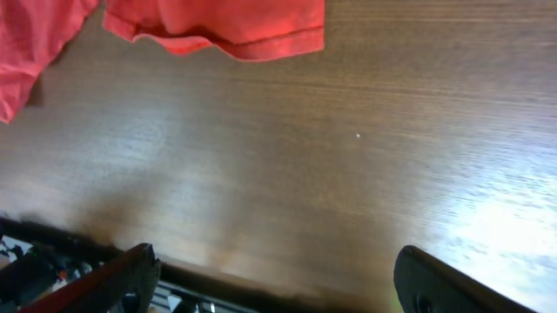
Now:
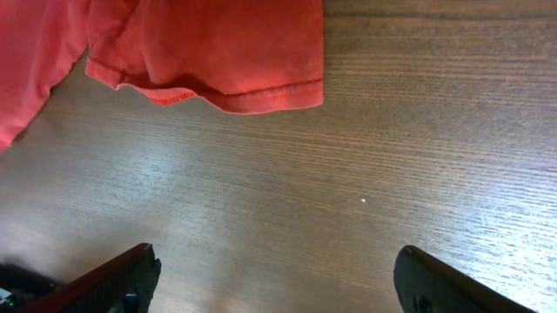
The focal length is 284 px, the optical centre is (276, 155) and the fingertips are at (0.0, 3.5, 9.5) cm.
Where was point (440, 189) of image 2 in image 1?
[423, 122]
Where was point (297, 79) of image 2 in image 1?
[301, 27]
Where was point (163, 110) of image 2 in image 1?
[175, 63]
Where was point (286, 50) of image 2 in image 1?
[292, 1]
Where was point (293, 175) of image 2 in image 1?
[297, 116]
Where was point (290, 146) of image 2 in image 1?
[293, 90]
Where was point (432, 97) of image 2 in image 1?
[418, 41]
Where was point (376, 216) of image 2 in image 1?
[368, 149]
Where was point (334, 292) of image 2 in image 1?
[331, 220]
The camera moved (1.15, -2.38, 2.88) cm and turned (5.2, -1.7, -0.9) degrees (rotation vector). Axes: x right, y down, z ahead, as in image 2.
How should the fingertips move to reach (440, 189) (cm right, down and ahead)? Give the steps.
Match in image 1: (423, 122)
Lens distortion: small
Without the rotation = (423, 122) rotated by (-5.2, 1.7, 0.9) degrees = (433, 150)
Parallax in y = 150 - 189 = -39 px
Pixels from centre = 150 - 155 = -5 px
Depth = (focal length * move down - pixels from centre * move ahead) / parallax = (284 * (-2.38) - (-5) * 2.88) / (-39) = (-675.92 - (-14.4)) / (-39) = -661.52 / (-39) = 17.0 cm
Right of the camera: about 10.0 cm
Down from the camera: about 2.1 cm
From the fingertips = (right, down, depth) - fingertips = (10.0, 2.1, 17.0) - (0.0, 3.5, 9.5) = (10.0, -1.4, 7.5) cm
Between the fingers? no
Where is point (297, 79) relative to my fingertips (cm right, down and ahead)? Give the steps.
Match in image 1: (301, 27)
Lens distortion: small
Without the rotation = (301, 27) rotated by (-5.2, 1.7, 0.9) degrees = (310, 57)
Parallax in y = 57 - 79 = -22 px
Pixels from centre = 57 - 155 = -98 px
Depth = (focal length * move down - pixels from centre * move ahead) / parallax = (284 * (-2.38) - (-98) * 2.88) / (-22) = (-675.92 - (-282.24)) / (-22) = -393.68 / (-22) = 17.9 cm
Right of the camera = (x - centre x) * depth / focal length = (297 - 276) * 17.9 / 284 = 1.3 cm
Down from the camera = (y - centre y) * depth / focal length = (79 - 155) * 17.9 / 284 = -4.8 cm
From the fingertips = (right, down, depth) - fingertips = (1.3, -4.8, 17.9) - (0.0, 3.5, 9.5) = (1.3, -8.3, 8.4) cm
Between the fingers? no
